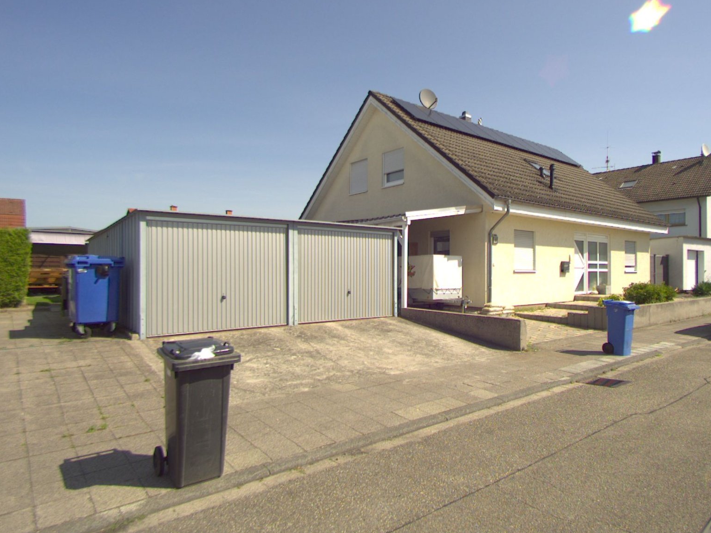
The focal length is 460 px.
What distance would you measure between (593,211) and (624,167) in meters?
30.3

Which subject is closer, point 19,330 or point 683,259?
point 19,330

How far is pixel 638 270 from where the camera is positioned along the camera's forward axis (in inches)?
740

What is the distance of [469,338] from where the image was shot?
9.09 metres

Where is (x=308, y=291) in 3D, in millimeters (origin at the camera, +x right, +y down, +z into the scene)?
(-960, 504, 9566)

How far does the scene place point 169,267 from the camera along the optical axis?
26.2 feet

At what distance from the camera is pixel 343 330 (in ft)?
29.8

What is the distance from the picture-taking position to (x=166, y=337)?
7.88 m

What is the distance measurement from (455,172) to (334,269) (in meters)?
5.58

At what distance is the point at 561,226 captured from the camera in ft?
50.1

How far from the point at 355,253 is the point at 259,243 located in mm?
2273

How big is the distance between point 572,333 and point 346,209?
416 inches

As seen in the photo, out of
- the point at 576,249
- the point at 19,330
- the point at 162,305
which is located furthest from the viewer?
the point at 576,249

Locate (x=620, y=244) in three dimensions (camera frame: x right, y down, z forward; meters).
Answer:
(10.56, -0.84, 17.86)

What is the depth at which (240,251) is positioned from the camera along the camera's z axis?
28.5ft

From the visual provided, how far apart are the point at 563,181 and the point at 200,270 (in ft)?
46.1

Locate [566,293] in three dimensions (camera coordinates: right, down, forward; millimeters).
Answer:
(7249, 881, 15461)

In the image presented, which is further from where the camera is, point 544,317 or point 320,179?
point 320,179

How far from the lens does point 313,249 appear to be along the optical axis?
9650mm

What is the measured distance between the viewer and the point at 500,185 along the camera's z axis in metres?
13.1

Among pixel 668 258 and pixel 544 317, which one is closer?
pixel 544 317

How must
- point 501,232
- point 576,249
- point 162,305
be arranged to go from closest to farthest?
1. point 162,305
2. point 501,232
3. point 576,249

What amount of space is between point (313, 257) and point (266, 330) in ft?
5.90
